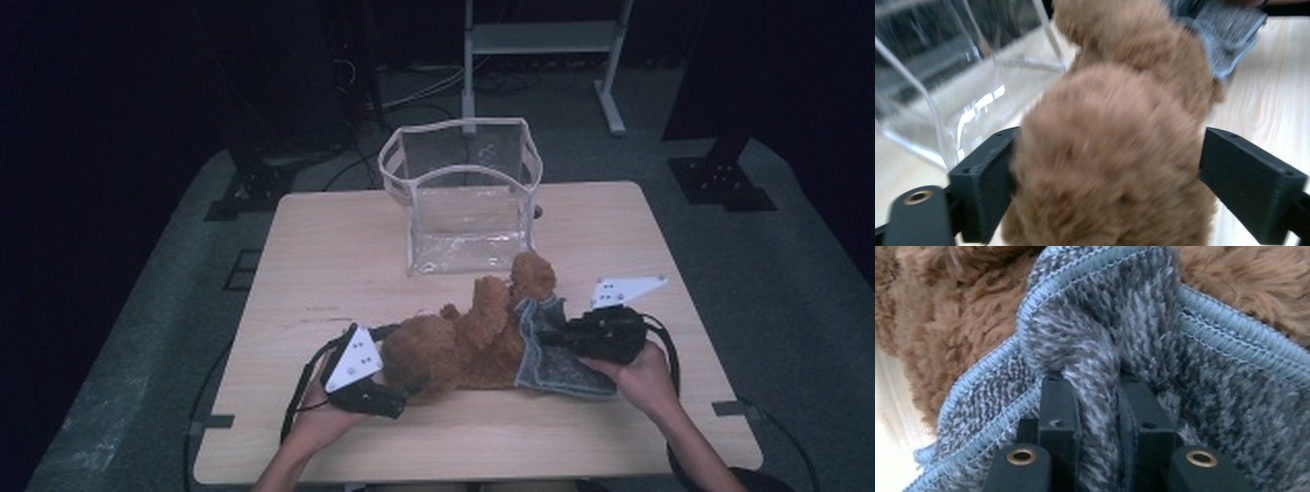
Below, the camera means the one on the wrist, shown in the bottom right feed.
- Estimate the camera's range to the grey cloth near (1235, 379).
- That's 9.7 centimetres.
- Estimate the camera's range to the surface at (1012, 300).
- That's 13.8 centimetres.
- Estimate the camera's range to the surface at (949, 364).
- That's 15.5 centimetres.
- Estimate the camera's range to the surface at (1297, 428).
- That's 9.9 centimetres.
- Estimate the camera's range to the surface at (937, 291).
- That's 15.5 centimetres.
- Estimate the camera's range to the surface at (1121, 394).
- That's 8.8 centimetres.
